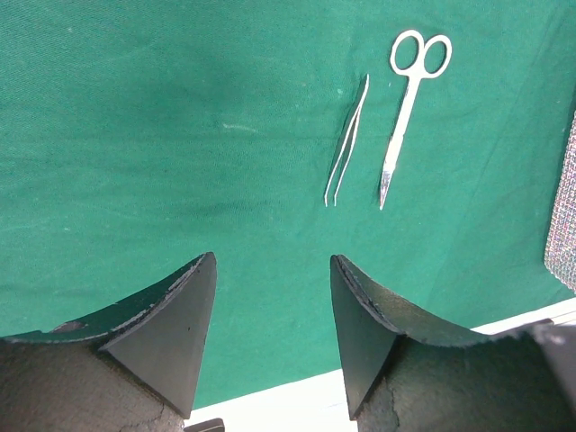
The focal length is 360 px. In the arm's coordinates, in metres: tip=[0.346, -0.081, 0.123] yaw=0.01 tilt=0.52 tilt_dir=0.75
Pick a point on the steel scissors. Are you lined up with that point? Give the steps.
Steel scissors: pixel (417, 72)
Spot straight below the gripper: (218, 168)
Offset right in the image ≈ 0.150 m
Offset up in the image ≈ 0.052 m
Image right, in the arm's axes = (cos(yaw), sin(yaw)) = (cos(0.01), sin(0.01)) = (1.000, 0.010)
Image up, in the arm's axes = (-sin(yaw), cos(yaw)) = (-0.010, 1.000)
Move = offset right * image right + offset up * image up = 0.150 * (1.000, 0.010) + 0.052 * (-0.010, 1.000) = (0.149, 0.053) m
New position = tip + move = (0.346, -0.081) + (0.149, 0.053) = (0.495, -0.028) m
Distance to move = sqrt(0.149^2 + 0.053^2) = 0.158 m
Lined up (within 0.02 m)? 0.158 >= 0.02, so no
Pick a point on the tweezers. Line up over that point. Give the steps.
Tweezers: pixel (353, 123)
Spot straight below the gripper: (218, 168)
Offset right in the image ≈ 0.100 m
Offset up in the image ≈ 0.019 m
Image right, in the arm's axes = (cos(yaw), sin(yaw)) = (cos(0.01), sin(0.01)) = (1.000, 0.010)
Image up, in the arm's axes = (-sin(yaw), cos(yaw)) = (-0.010, 1.000)
Move = offset right * image right + offset up * image up = 0.100 * (1.000, 0.010) + 0.019 * (-0.010, 1.000) = (0.100, 0.020) m
New position = tip + move = (0.346, -0.081) + (0.100, 0.020) = (0.446, -0.061) m
Distance to move = sqrt(0.100^2 + 0.020^2) = 0.102 m
Lined up already (within 0.02 m)? 0.102 >= 0.02, so no
